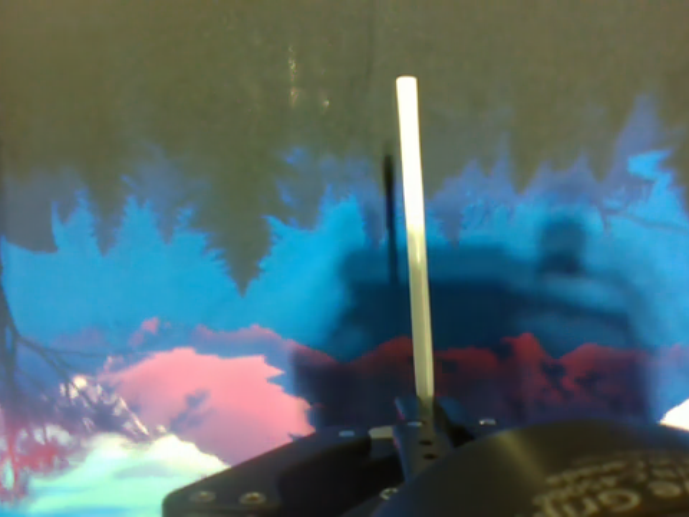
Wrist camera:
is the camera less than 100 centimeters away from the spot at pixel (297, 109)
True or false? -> true
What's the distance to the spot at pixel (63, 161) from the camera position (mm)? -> Somewhere near 390 millimeters.
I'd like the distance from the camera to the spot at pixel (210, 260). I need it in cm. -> That's 40.0 centimeters.
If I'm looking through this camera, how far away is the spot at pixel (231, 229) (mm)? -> Close to 398 millimeters.
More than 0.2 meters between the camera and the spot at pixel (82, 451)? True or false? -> true
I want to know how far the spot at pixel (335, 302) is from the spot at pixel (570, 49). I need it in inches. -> Around 8.0 inches, point to point.
